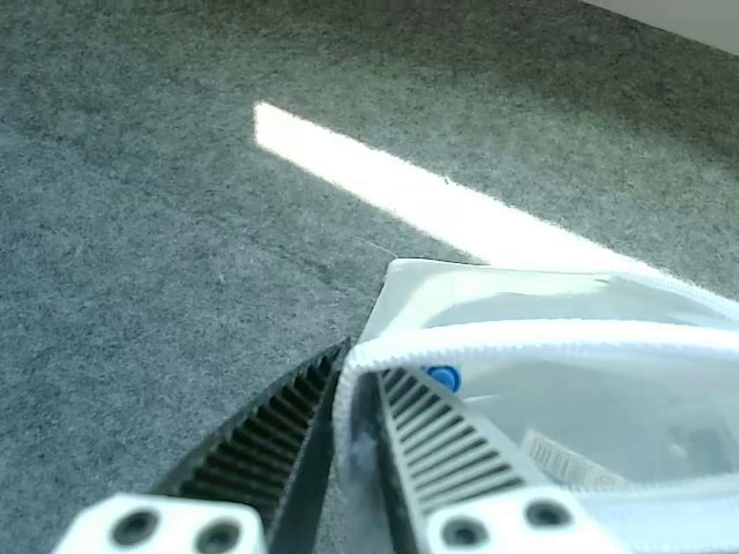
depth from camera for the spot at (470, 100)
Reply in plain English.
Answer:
The distance between the lens and the spot at (470, 100) is 36cm.
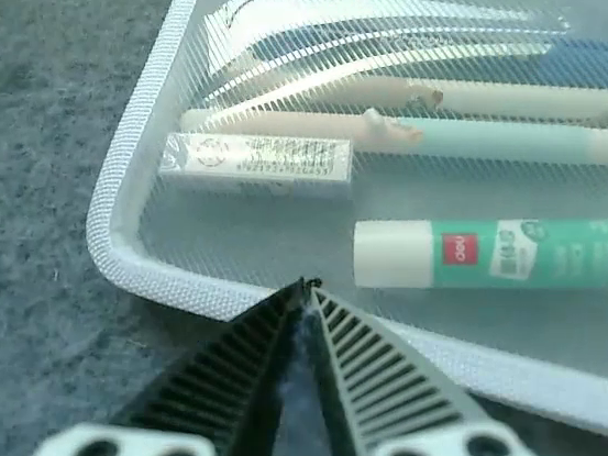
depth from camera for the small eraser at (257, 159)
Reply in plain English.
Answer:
The distance between the lens and the small eraser at (257, 159) is 16cm.
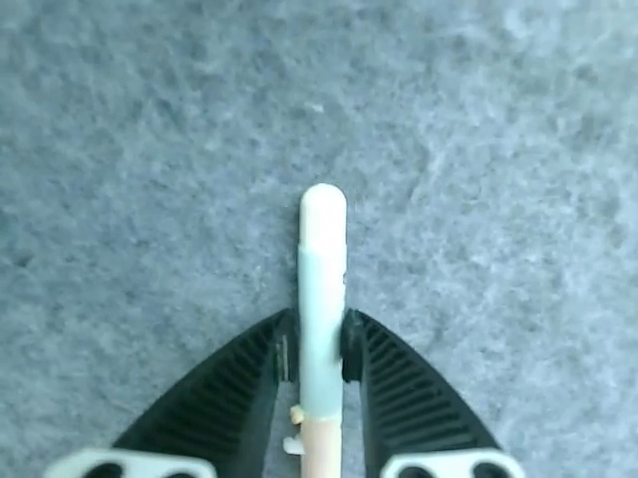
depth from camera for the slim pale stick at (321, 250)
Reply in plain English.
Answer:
The distance between the lens and the slim pale stick at (321, 250) is 11cm.
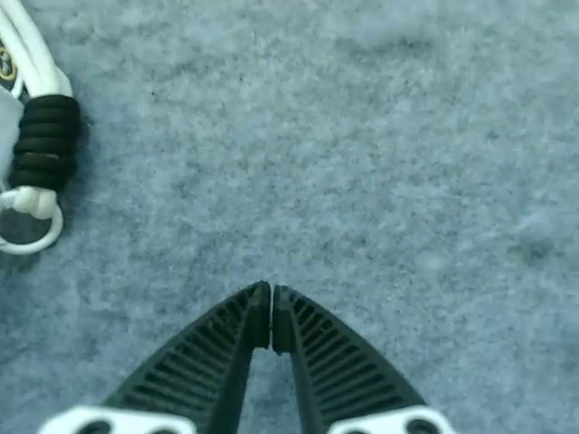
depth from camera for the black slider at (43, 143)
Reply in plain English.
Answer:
The distance between the lens and the black slider at (43, 143) is 14cm.
